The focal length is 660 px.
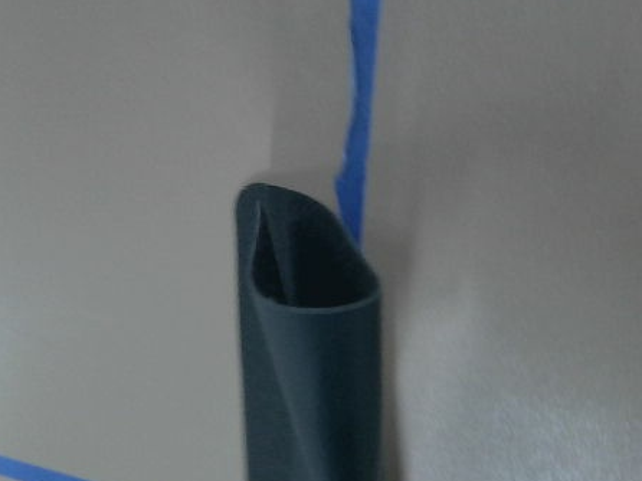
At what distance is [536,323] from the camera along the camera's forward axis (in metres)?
0.238

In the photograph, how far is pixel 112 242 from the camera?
0.897 feet

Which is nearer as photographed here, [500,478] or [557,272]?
[557,272]

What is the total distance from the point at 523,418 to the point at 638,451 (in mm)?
40

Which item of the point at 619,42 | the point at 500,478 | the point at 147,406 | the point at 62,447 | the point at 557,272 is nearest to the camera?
the point at 619,42

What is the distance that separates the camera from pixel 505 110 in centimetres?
21.9

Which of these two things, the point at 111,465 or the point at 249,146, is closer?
the point at 249,146

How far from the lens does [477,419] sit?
0.828 ft

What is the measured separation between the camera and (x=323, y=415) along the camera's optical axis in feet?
0.608

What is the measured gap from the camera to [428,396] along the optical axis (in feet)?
0.842

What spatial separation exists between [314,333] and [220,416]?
0.117 m

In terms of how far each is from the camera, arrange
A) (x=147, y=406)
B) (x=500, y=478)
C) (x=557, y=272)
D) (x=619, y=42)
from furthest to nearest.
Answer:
1. (x=147, y=406)
2. (x=500, y=478)
3. (x=557, y=272)
4. (x=619, y=42)

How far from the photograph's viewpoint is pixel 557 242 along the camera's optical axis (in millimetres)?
229

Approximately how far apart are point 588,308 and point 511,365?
0.033 meters

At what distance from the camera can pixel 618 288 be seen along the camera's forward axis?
229 millimetres

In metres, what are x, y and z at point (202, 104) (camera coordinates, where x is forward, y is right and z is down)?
(0.242, -0.043, -0.050)

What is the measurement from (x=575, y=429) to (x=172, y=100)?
0.190 meters

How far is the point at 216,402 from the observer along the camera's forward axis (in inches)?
11.07

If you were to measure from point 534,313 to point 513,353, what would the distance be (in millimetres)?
17

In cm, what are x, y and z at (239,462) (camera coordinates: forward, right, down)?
(28.4, -3.5, 9.6)

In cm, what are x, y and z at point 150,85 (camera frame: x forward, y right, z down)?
(24.5, -6.3, -5.8)

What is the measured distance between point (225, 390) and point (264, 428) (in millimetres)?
23

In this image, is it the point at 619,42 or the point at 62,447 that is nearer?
the point at 619,42
